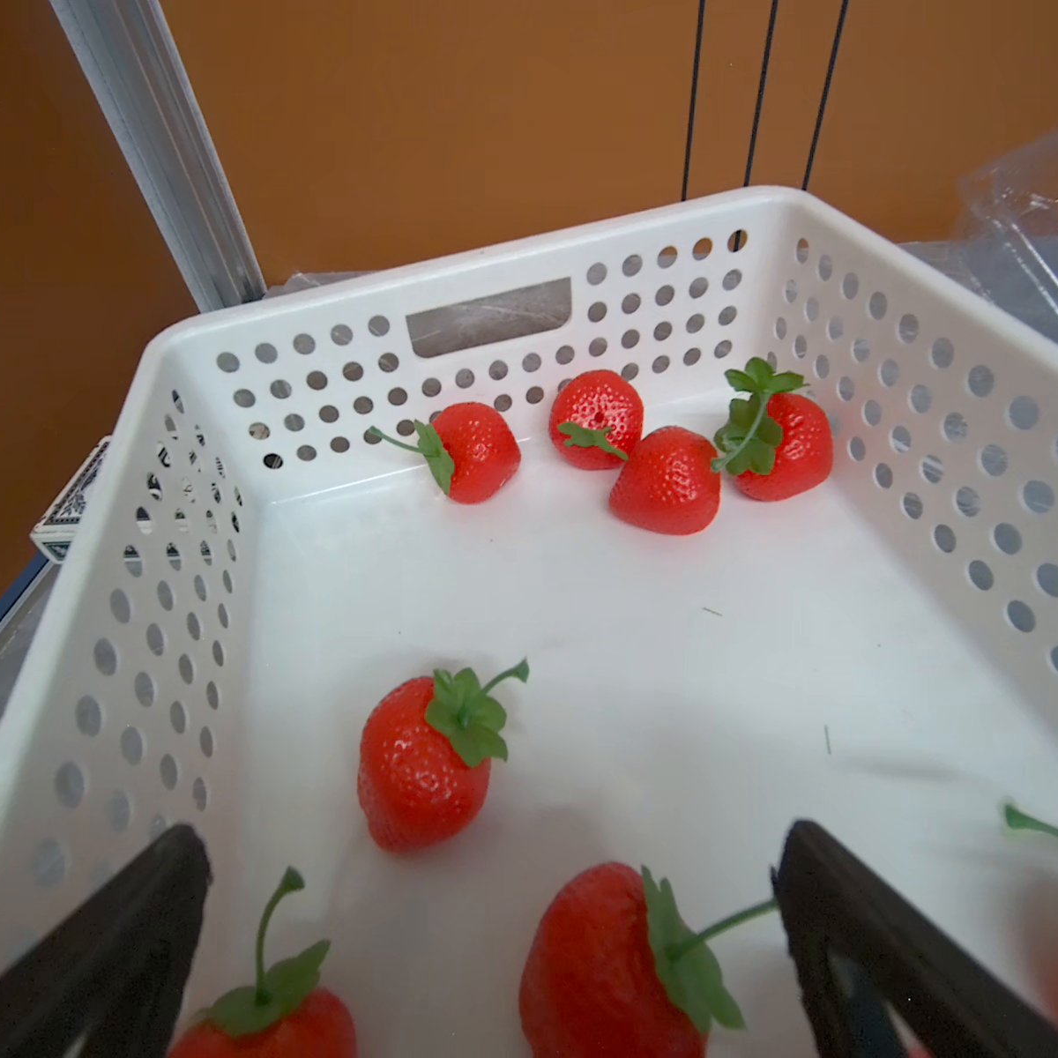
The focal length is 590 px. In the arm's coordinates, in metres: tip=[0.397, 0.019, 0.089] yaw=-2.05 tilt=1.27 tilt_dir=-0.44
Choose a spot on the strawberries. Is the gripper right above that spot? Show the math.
Strawberries: at (666, 481)
Going straight down, the gripper lands at: (525, 950)
Error right in the picture: about 0.059 m
Error up in the picture: about 0.139 m
Picture right, in the arm's axes = (cos(yaw), sin(yaw)) = (cos(-2.05), sin(-2.05)) = (-0.461, -0.887)
Picture up, in the arm's axes = (-sin(yaw), cos(yaw)) = (0.887, -0.461)
Move = error right * picture right + error up * picture up = 0.059 * (-0.461, -0.887) + 0.139 * (0.887, -0.461) = (0.096, -0.116) m
New position = tip + move = (0.397, 0.019) + (0.096, -0.116) = (0.493, -0.097) m
Distance to move = sqrt(0.096^2 + (-0.116)^2) = 0.151 m
Lined up (within 0.02 m)? 0.151 >= 0.02, so no
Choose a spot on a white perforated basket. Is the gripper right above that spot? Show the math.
White perforated basket: at (494, 261)
Going straight down, the gripper lands at: (525, 950)
Error right in the picture: about -0.002 m
Error up in the picture: about 0.202 m
Picture right, in the arm's axes = (cos(yaw), sin(yaw)) = (cos(-2.05), sin(-2.05)) = (-0.461, -0.887)
Picture up, in the arm's axes = (-sin(yaw), cos(yaw)) = (0.887, -0.461)
Move = error right * picture right + error up * picture up = -0.002 * (-0.461, -0.887) + 0.202 * (0.887, -0.461) = (0.180, -0.091) m
New position = tip + move = (0.397, 0.019) + (0.180, -0.091) = (0.577, -0.072) m
Distance to move = sqrt(0.180^2 + (-0.091)^2) = 0.202 m
Lined up (within 0.02 m)? 0.202 >= 0.02, so no
